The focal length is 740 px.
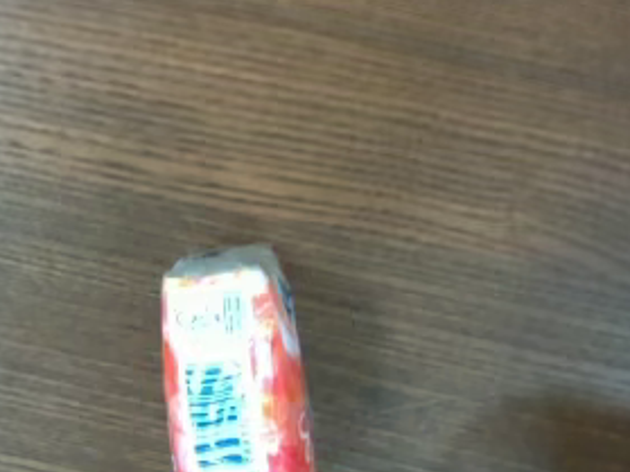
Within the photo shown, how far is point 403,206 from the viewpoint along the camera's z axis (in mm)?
213

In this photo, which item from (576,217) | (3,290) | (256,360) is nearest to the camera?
(256,360)

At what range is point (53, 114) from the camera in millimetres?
199

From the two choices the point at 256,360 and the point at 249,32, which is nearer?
the point at 256,360

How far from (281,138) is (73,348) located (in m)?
0.08

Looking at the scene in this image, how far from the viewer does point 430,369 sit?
21.7 cm

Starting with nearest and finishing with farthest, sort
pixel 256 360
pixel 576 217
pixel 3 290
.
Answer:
pixel 256 360, pixel 3 290, pixel 576 217

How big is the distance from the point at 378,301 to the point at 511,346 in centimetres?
4.0

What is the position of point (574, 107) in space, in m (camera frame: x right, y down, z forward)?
(0.071, -0.036, 0.218)

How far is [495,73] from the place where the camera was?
0.705 ft

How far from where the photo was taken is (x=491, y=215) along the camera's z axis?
0.711 feet

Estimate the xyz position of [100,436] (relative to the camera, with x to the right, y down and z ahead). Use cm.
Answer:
(-6.2, 5.9, 20.5)

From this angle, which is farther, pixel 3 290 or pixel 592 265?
pixel 592 265

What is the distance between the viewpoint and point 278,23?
20.6cm

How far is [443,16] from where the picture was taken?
0.21 meters

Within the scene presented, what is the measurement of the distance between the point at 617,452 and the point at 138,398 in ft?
0.46

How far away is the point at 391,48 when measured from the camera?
0.21 metres

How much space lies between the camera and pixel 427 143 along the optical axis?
0.21 metres

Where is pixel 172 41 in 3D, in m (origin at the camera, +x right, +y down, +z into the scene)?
(-0.040, -0.054, 0.202)

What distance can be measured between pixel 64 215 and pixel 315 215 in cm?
7.1

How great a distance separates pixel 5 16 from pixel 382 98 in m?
0.11

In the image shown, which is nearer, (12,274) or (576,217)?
(12,274)
